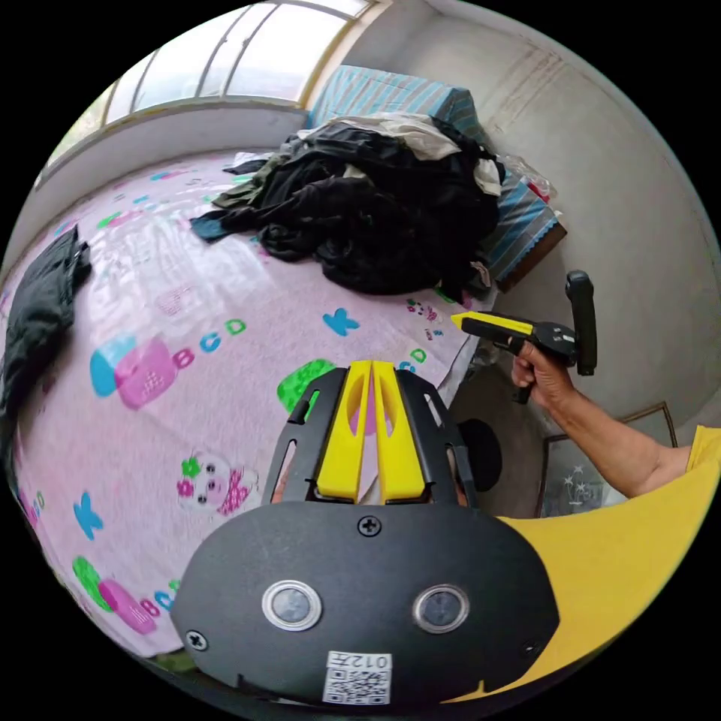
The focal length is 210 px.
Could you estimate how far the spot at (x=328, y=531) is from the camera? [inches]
Around 2 in.
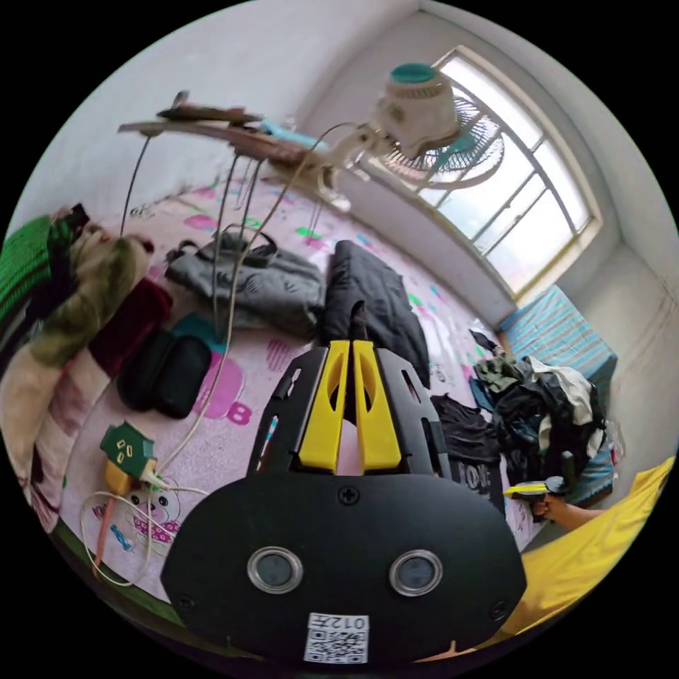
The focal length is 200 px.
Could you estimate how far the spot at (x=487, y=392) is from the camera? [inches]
Around 40 in.
